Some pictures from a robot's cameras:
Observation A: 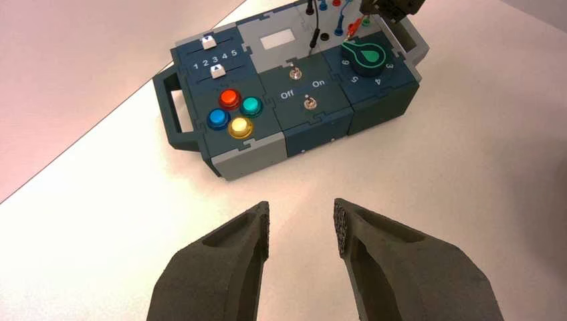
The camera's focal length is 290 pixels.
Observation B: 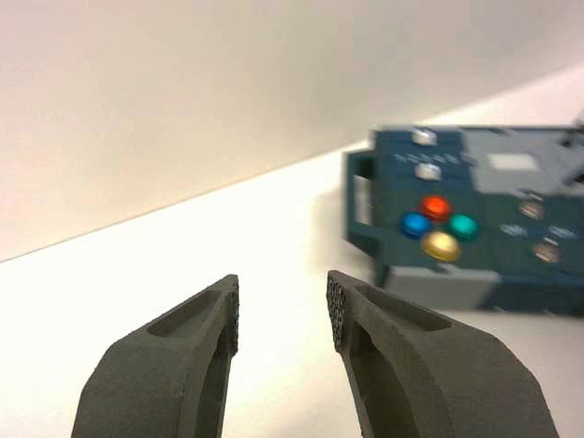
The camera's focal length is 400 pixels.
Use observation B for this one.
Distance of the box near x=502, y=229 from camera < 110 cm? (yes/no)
yes
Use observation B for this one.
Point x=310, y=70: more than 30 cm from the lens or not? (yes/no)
yes
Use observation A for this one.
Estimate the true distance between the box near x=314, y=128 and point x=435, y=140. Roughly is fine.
21 cm
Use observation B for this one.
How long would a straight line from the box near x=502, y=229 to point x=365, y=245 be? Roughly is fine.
14 cm
